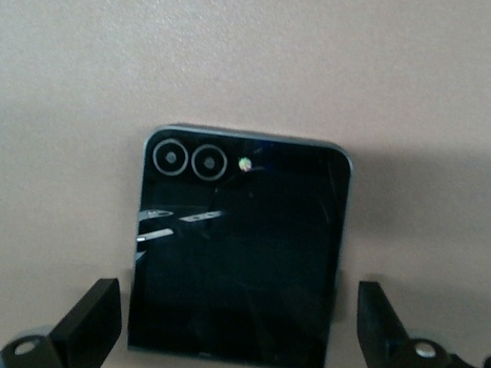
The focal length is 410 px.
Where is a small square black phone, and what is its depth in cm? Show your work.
Location: (242, 210)
Edge pixels: (223, 359), (251, 134)
Apparent size = sqrt((251 - 223)^2 + (359 - 134)^2) = 227 px
Physical size: about 8.4 cm
Depth = focal length * physical size / apparent size = 410 * 8.4 / 227 = 15.2 cm
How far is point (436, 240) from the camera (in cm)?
15.3
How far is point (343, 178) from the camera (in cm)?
14.4
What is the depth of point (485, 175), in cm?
15.0
